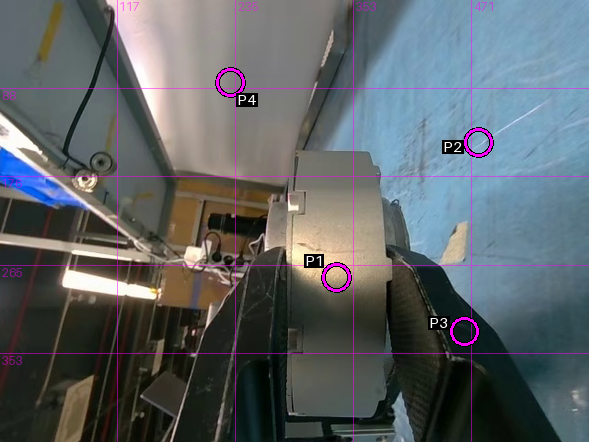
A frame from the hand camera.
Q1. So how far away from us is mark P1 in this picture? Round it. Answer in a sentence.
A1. The picture puts mark P1 at a depth of 9 cm.

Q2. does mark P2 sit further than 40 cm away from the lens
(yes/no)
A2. No

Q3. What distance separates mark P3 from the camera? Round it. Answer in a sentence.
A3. In this image, the depth of mark P3 is roughly 6 cm.

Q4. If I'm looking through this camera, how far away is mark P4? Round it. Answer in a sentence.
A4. The depth of mark P4 is 90 cm.

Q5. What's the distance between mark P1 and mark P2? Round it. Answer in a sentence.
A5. The Euclidean distance from mark P1 to mark P2 measures 17 cm.

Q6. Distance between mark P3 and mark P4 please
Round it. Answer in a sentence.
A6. The estimated distance from mark P4 to mark P3 is 93 cm.

